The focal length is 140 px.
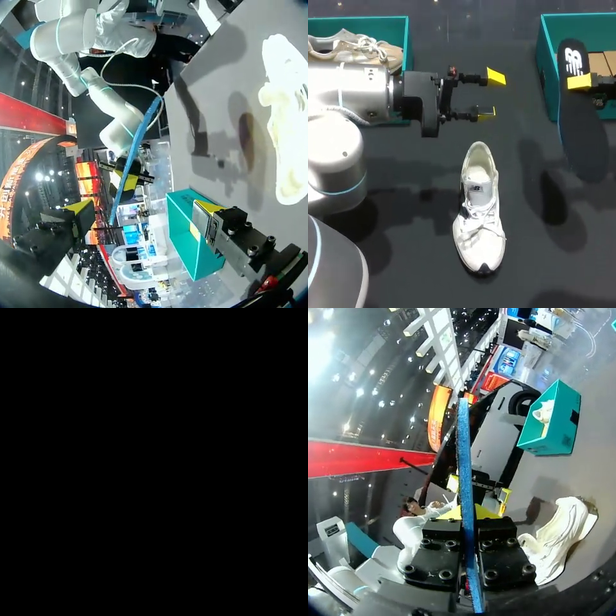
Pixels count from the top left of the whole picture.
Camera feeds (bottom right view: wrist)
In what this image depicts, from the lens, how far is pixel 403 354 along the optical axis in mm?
4193

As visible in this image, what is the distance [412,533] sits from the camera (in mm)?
489

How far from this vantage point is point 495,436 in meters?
2.626

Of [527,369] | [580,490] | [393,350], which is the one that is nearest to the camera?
[580,490]

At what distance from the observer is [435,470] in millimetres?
2920

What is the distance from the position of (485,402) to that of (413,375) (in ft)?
16.123

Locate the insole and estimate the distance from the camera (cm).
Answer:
[465,500], 8.8 cm

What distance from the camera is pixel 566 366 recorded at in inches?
73.21

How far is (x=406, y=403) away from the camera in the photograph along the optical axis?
19.608 feet

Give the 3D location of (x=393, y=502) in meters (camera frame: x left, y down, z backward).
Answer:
(3.860, 2.319, -6.754)

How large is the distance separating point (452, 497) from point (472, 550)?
2847 millimetres

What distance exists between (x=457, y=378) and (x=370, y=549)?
8558 millimetres

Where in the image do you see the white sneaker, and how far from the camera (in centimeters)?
(556, 533), 23.5 centimeters

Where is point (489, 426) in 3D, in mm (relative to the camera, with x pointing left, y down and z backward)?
(-546, -715, -2631)

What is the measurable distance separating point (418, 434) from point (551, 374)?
714.9cm

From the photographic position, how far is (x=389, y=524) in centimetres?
654.9

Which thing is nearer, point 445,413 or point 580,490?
point 580,490

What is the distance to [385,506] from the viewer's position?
21.979ft

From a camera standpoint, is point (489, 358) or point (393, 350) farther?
point (489, 358)
